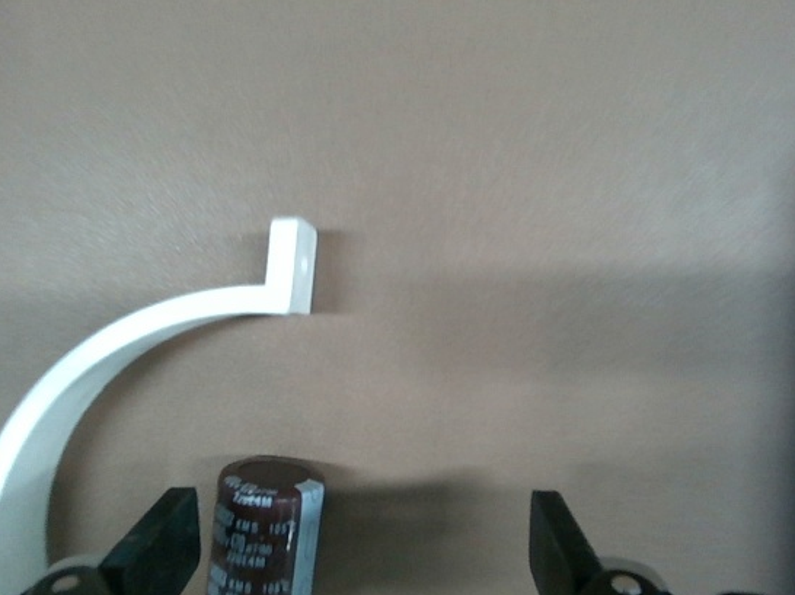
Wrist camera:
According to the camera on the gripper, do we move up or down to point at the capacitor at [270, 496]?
up
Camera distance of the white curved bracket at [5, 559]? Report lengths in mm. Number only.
160
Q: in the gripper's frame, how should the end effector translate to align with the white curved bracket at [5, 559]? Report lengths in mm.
left 103, down 10
